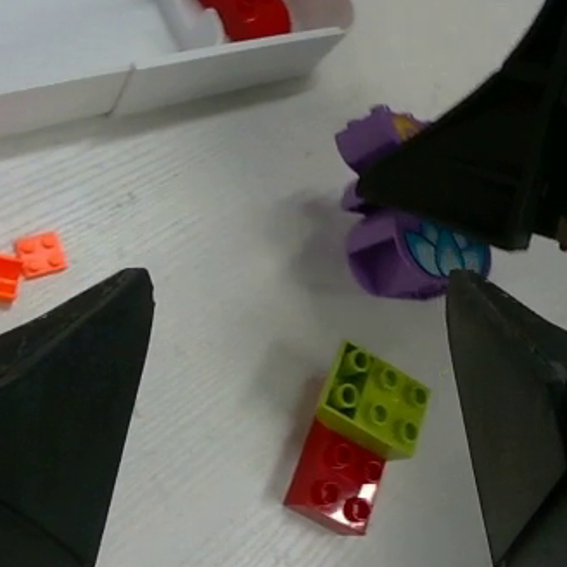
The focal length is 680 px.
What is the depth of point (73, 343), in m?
0.10
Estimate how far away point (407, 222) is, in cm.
27.9
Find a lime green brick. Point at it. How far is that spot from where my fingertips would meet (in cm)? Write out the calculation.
Where the fingertips would meet: pixel (307, 284), depth ≈ 14.9 cm
Lime green brick: pixel (370, 400), depth ≈ 27.8 cm
Forward = object depth - fingertip depth = 27.8 - 14.9 = 12.9 cm
Right of the fingertips ≈ 2.1 cm
Down from the fingertips ≈ 6.2 cm
Total distance = √(forward² + right² + down²) = √(12.9² + 2.1² + 6.2²) = 14.5 cm
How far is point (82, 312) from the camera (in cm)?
11.3
